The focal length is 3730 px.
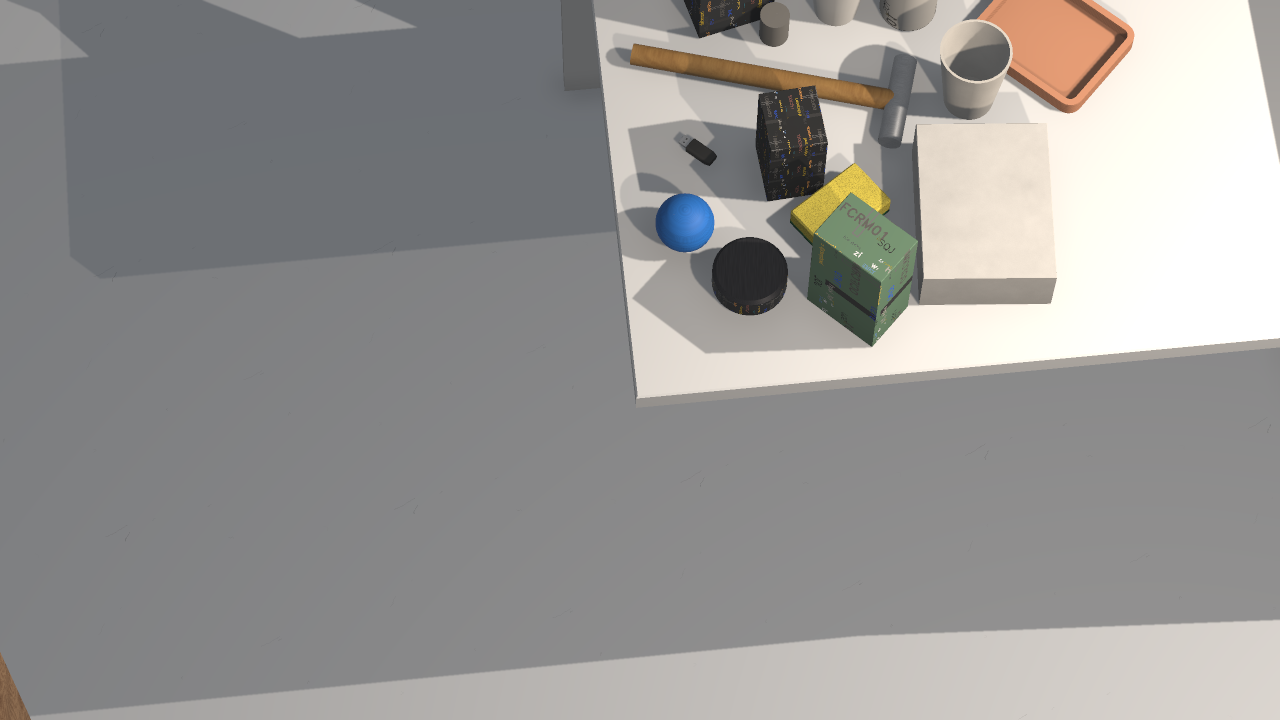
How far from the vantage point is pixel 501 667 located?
5.01m

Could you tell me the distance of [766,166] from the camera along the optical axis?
4.20m

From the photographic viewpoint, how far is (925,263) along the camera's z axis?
4139mm

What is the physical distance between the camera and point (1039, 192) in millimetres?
4175

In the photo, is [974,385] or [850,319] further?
[974,385]

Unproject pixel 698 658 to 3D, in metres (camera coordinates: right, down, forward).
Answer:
(0.079, 0.402, 5.020)

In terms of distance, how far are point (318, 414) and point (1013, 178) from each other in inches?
52.69

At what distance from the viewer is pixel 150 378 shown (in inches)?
204.22

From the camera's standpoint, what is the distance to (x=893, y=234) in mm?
4042

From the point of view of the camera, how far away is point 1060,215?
4.24 m

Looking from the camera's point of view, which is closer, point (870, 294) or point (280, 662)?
point (870, 294)

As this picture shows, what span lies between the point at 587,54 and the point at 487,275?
34.5 cm

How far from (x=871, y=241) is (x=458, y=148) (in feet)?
4.61

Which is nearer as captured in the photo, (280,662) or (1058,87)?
(1058,87)

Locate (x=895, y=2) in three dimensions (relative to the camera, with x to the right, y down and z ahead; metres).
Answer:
(0.293, -0.411, 4.284)

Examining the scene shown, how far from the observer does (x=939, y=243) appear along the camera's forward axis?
4.15m

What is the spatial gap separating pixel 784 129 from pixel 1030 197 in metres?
0.29
